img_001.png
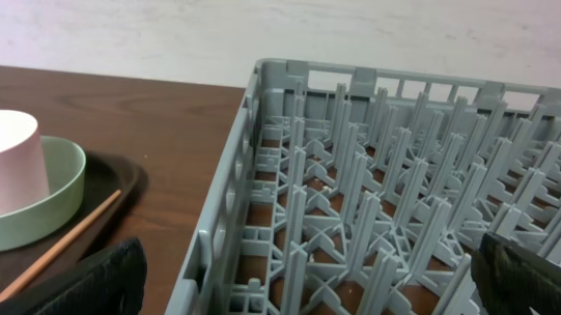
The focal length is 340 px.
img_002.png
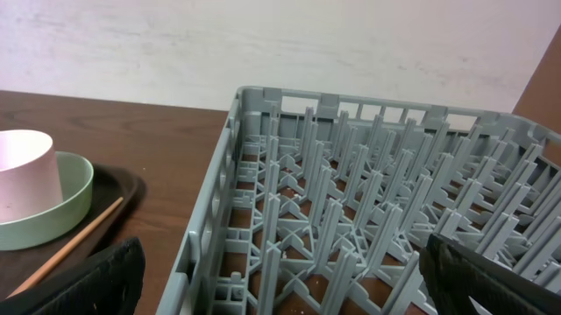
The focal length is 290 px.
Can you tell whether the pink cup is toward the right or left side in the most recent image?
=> left
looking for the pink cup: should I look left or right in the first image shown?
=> left
